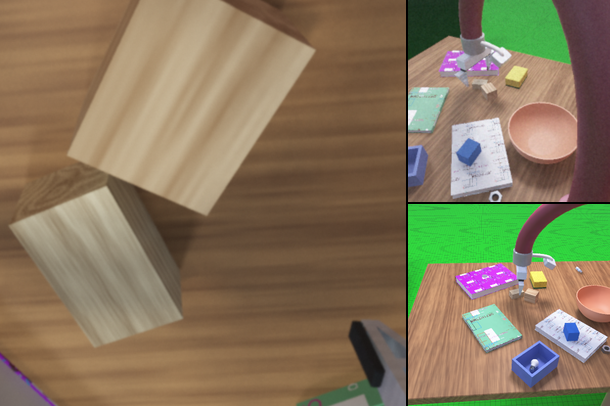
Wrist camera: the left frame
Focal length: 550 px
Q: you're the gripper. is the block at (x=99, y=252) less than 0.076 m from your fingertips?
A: yes
